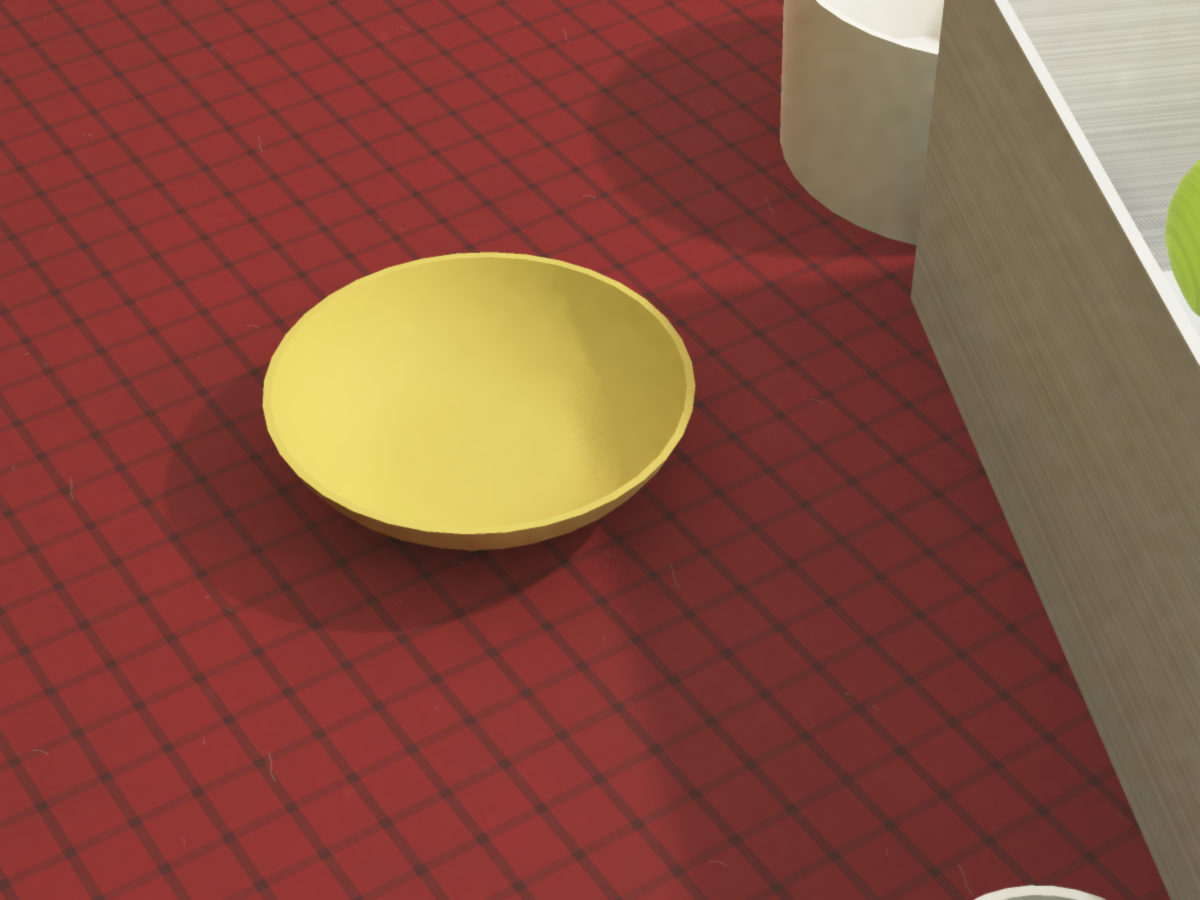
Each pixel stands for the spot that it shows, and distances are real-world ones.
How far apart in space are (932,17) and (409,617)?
43.1cm

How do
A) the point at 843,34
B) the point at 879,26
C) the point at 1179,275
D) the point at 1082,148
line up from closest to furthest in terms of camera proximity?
the point at 1082,148 < the point at 1179,275 < the point at 843,34 < the point at 879,26

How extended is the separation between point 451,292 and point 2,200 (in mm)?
223

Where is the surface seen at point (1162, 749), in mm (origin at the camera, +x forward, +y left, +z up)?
(717, -173, -92)

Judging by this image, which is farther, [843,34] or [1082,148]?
[843,34]

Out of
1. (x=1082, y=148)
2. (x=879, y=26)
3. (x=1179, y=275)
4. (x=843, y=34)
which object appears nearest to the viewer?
(x=1082, y=148)

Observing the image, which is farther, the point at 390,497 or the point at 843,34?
the point at 843,34

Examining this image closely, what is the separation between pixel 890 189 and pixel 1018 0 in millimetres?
125

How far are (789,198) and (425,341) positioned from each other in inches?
7.40

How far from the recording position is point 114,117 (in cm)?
104.4

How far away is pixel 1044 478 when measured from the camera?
0.802 m

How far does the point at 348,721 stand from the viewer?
0.780 metres

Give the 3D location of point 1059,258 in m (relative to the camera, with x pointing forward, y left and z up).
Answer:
(0.760, -0.150, 0.062)

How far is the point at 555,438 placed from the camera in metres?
0.878

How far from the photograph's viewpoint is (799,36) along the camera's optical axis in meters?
0.962

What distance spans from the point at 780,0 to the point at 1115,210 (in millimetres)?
441

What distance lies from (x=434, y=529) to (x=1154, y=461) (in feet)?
0.796

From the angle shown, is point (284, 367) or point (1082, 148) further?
point (284, 367)

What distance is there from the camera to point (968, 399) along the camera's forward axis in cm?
88.2

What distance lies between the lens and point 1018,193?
0.794 m

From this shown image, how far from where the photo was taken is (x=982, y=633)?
0.809 metres

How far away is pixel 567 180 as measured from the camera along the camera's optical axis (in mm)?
1008

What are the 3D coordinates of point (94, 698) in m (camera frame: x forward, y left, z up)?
(0.787, 0.171, -0.084)
